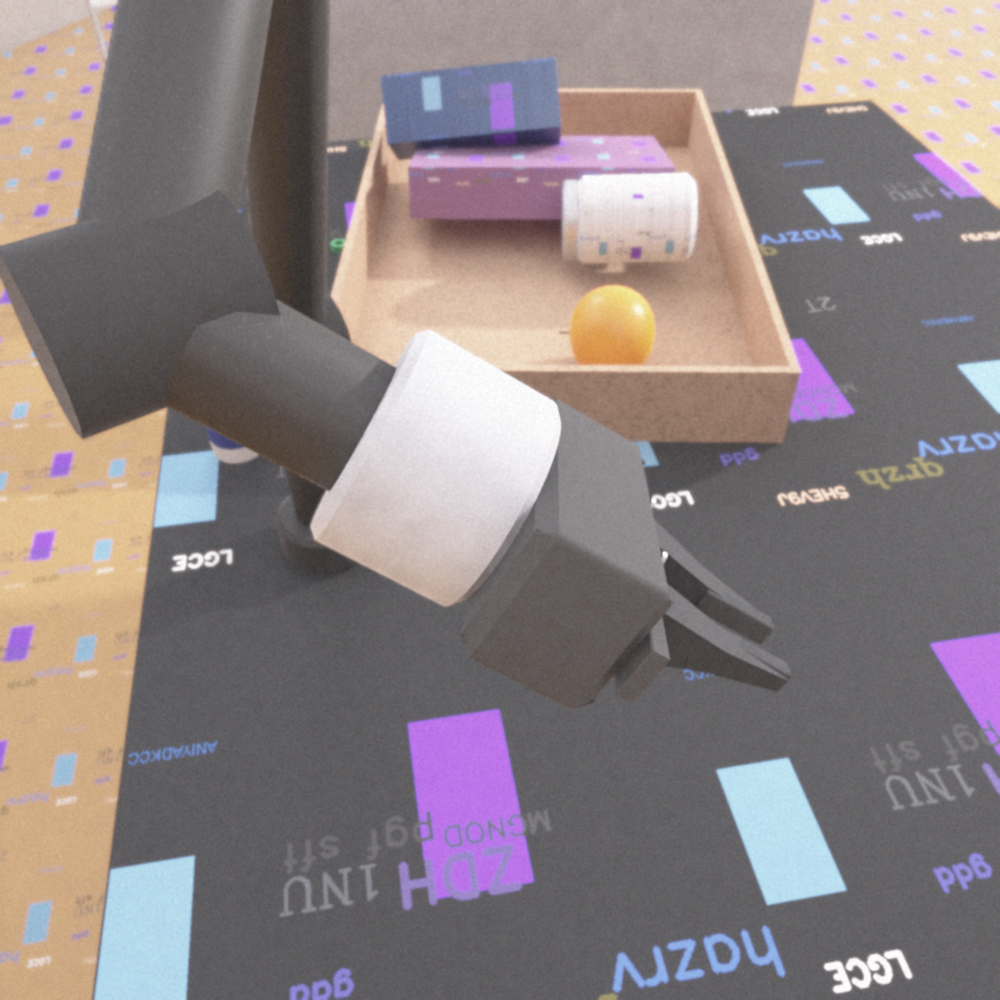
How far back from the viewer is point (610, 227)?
0.93 metres

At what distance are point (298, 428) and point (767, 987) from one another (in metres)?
0.42

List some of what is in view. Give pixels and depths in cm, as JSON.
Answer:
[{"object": "box", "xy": [472, 107], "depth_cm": 102.5}]

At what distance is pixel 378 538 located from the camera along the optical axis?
259 mm

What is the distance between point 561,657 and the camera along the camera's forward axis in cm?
25.7

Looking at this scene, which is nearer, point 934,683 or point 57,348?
point 57,348

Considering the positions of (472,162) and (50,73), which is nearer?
(472,162)

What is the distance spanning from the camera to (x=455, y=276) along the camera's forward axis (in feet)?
3.32

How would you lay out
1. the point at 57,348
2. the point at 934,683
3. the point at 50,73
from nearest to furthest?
the point at 57,348 < the point at 934,683 < the point at 50,73

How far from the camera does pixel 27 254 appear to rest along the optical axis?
0.779ft

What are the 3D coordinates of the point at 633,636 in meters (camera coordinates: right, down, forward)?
(0.036, 0.037, 0.253)

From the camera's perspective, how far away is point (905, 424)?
2.737 feet

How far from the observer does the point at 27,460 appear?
2.07 metres

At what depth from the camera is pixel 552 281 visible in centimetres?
100.3

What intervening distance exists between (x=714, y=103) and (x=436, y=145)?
2.437ft

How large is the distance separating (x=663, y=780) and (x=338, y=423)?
0.41 metres

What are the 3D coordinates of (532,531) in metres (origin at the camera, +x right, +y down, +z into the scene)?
(0.009, 0.008, 0.247)

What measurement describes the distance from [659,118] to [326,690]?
0.91 meters
